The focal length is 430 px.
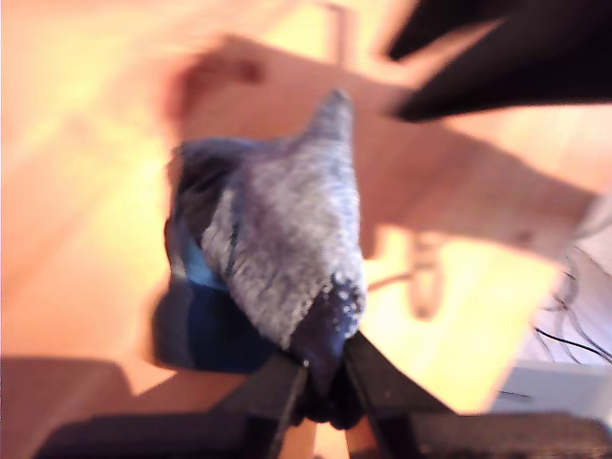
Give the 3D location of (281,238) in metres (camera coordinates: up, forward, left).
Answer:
(0.000, 0.110, 0.009)

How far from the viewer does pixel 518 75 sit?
0.123m

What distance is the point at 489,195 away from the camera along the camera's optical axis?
276 mm

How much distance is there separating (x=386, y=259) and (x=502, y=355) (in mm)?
95

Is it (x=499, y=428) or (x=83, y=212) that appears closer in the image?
(x=499, y=428)

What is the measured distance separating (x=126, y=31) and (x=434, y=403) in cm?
23.0

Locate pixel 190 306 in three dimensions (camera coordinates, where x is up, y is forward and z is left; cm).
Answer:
(-3.2, 20.4, 5.9)

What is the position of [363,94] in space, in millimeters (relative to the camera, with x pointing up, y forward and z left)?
(86, 258, -28)

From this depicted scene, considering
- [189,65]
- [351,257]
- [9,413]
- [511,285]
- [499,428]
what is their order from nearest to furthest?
1. [499,428]
2. [351,257]
3. [9,413]
4. [189,65]
5. [511,285]

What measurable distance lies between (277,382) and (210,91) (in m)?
0.185

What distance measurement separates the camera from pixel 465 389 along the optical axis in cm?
25.5

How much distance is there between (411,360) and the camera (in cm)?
24.7

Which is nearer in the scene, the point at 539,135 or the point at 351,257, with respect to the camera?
the point at 351,257

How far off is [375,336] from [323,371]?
147 millimetres

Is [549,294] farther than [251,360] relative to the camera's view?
Yes

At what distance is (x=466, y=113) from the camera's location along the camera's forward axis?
14.4 cm

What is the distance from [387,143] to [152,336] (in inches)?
6.59

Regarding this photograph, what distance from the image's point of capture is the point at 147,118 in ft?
0.725

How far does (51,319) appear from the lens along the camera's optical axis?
198 mm

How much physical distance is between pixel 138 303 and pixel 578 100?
0.196 metres

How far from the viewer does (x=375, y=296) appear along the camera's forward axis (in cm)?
24.5

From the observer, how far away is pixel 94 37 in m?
0.218

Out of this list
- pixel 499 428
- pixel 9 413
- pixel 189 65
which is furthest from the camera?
pixel 189 65
